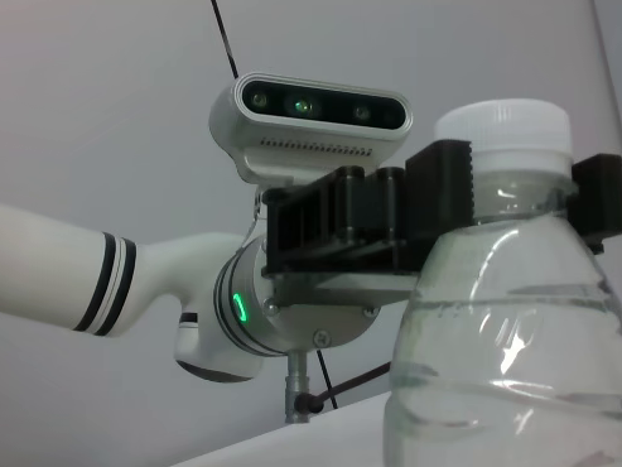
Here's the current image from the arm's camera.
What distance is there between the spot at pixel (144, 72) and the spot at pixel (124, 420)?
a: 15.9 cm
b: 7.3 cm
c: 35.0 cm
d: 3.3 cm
c
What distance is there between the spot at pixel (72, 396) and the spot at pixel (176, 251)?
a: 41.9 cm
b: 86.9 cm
a
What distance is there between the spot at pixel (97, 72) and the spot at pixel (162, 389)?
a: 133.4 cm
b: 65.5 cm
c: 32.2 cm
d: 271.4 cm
c
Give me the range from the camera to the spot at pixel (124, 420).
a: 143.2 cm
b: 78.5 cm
b
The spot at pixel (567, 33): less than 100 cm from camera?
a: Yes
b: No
a
